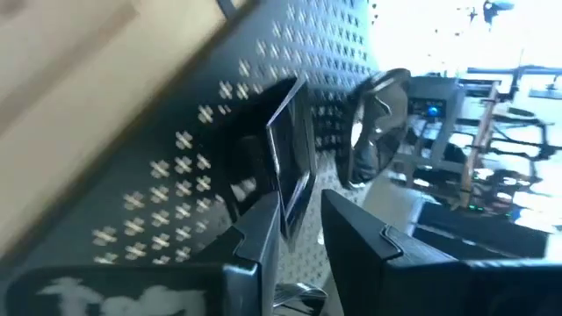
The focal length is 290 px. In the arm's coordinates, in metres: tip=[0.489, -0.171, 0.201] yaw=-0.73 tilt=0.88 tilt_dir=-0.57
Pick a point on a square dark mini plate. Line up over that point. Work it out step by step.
Square dark mini plate: at (290, 167)
Where the gripper would land: (216, 176)
Gap right in the picture ≈ 0.039 m
Gap up in the picture ≈ 0.000 m
Picture right, in the arm's axes = (cos(yaw), sin(yaw)) = (cos(-0.73), sin(-0.73)) = (0.745, -0.667)
Picture up, in the arm's axes = (-sin(yaw), cos(yaw)) = (0.667, 0.745)
Move = gap right × picture right + gap up × picture up = 0.039 × (0.745, -0.667) + 0.000 × (0.667, 0.745) = (0.029, -0.026) m
Goal = tip + move = (0.489, -0.171) + (0.029, -0.026) = (0.518, -0.197) m
Length of the move = √(0.029² + (-0.026)²) = 0.039 m
Lined up before moving (within 0.02 m)? 0.039 ≥ 0.02, so no
